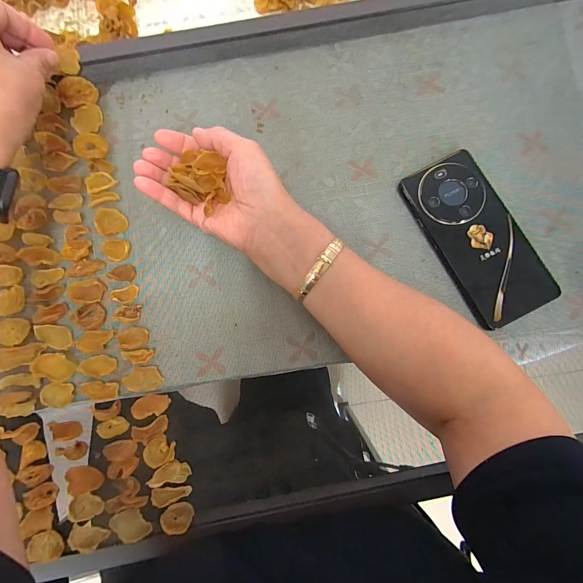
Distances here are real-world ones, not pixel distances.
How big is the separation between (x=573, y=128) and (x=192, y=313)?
0.417 meters

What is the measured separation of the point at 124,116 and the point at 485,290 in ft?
1.323

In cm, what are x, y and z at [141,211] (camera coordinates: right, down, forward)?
(-15.1, -8.0, 31.4)

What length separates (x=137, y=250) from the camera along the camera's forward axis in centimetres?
30.7

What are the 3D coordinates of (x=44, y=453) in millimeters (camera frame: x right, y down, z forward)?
(-226, 149, 277)

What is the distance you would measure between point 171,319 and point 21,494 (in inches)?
7.82

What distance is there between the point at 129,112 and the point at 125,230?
5.25 inches

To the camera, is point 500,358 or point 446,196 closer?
point 500,358

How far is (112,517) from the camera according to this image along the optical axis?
0.265m

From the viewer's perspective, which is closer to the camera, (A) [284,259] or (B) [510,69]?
(A) [284,259]

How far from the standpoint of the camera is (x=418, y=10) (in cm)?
32.0

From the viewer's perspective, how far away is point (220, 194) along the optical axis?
28.0 centimetres

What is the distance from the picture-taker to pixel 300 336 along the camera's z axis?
11.40 inches

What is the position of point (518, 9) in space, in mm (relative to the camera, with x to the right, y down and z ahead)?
(240, -298, 337)

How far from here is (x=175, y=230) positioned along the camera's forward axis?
31.1 cm

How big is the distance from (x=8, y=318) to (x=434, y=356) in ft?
1.253

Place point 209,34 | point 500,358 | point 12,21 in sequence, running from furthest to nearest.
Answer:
1. point 209,34
2. point 12,21
3. point 500,358

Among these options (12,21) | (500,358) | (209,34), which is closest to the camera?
(500,358)

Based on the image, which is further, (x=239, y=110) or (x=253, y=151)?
(x=239, y=110)

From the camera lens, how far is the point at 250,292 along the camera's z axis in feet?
0.974

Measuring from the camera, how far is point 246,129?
327mm

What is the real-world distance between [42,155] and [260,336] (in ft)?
0.918

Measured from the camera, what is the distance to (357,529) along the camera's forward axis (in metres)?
0.250
